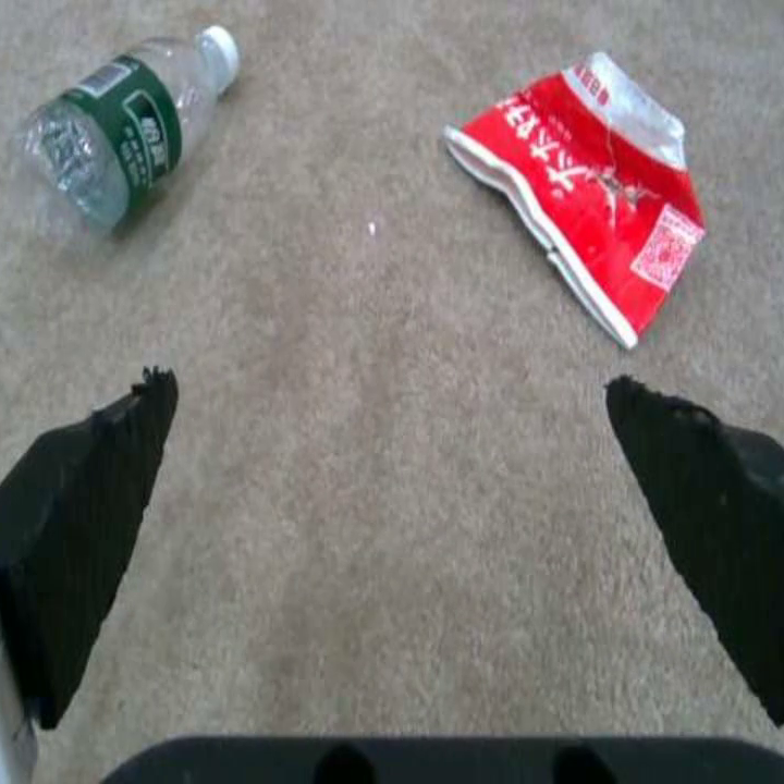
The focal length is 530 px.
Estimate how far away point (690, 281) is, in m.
0.33
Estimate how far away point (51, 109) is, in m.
0.29
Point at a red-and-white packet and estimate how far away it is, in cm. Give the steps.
Pixel: (591, 191)
Edges: (521, 89), (682, 271)
Size in the image = sqrt((682 - 521)^2 + (271 - 89)^2) = 243 px
True size ≈ 14.8 cm
Depth = focal length * true size / size in the image = 530 * 14.8 / 243 = 32.3 cm
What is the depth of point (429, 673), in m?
0.23
